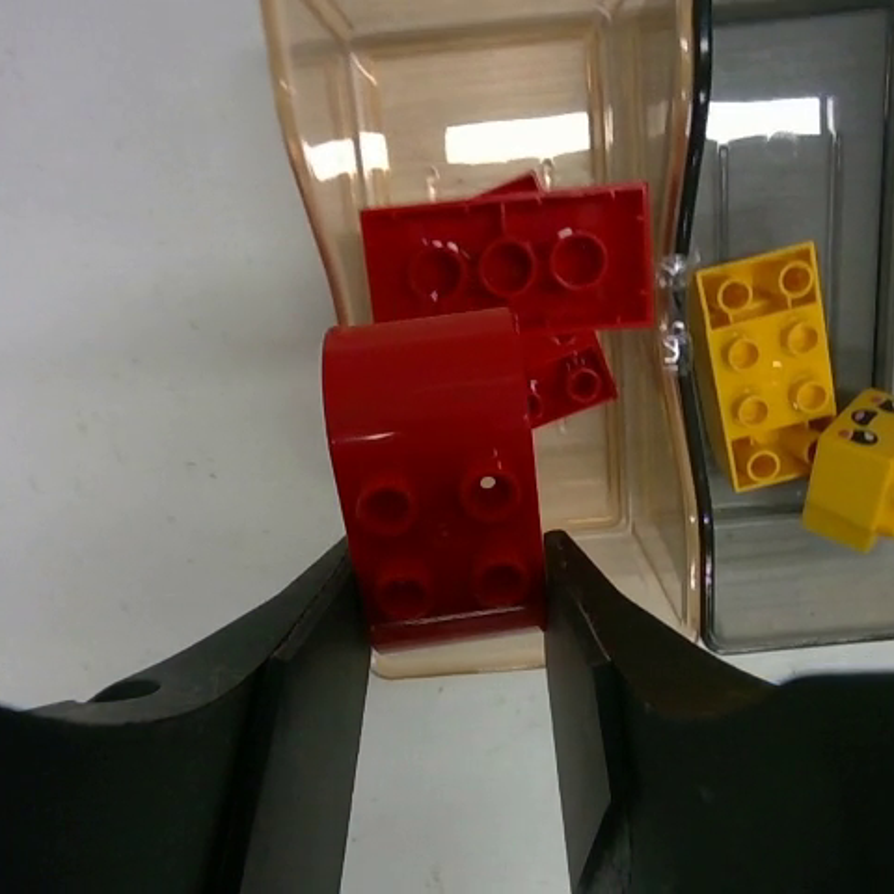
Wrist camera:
Q: gripper aperture needed for the red lego at x=427, y=395 in centimeters? Just the number.
A: 3.1
Q: Give me the longest visible dimension of the red lego at x=427, y=395. Report lengths in centimeters. Just the number.
A: 5.5
Q: From the camera's point of view, is the yellow lego at x=874, y=455 or the red lego at x=427, y=395 farther away?
A: yellow lego
